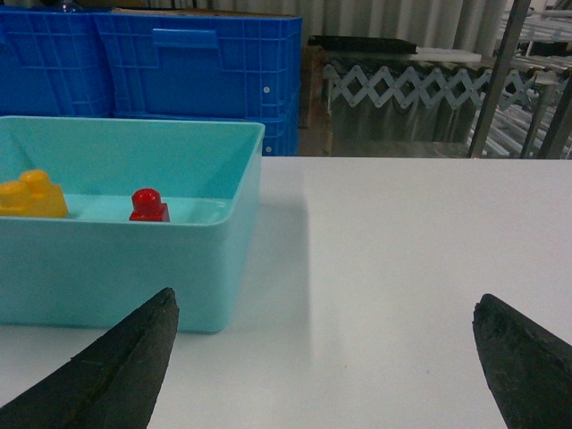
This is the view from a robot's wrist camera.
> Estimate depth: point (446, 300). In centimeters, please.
31.6
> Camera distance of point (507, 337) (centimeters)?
8.6
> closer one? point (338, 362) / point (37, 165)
point (338, 362)
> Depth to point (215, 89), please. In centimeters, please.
60.4
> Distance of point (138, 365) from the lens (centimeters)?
7.9
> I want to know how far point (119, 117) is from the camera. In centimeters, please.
64.4
